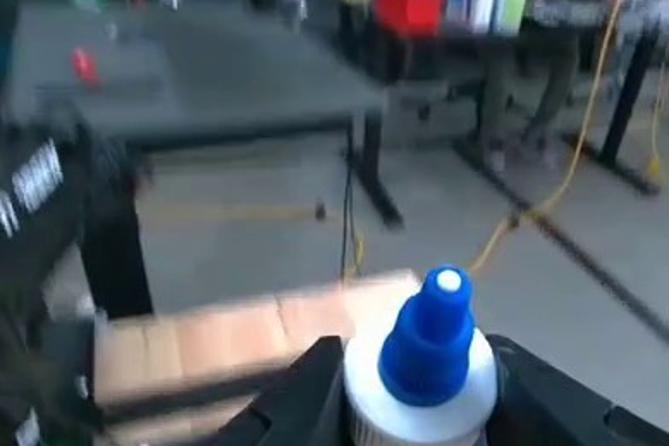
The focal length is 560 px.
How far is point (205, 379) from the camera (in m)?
0.500
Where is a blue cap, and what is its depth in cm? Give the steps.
Location: (429, 352)
Opposite edges: (392, 330), (472, 342)
Size in the image = √((472 - 392)² + (342 - 330)²) = 81 px
Real size ≈ 1.2 cm
Distance from the camera = focal length × real size / size in the image = 560 × 1.2 / 81 = 8.3 cm
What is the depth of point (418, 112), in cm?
363.4
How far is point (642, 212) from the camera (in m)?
2.688
